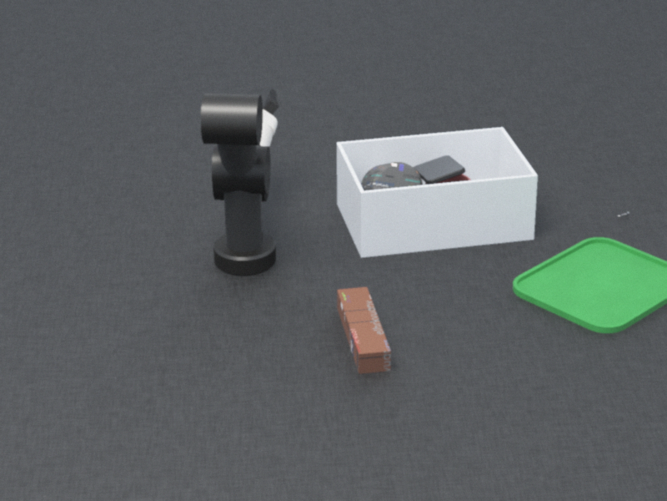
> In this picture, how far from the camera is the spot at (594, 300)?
From where the picture was taken, the spot at (594, 300) is about 2.5 m away.
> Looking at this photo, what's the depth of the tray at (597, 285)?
The depth of the tray at (597, 285) is 2.6 m.
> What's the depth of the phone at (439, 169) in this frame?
The camera is separated from the phone at (439, 169) by 2.7 m.
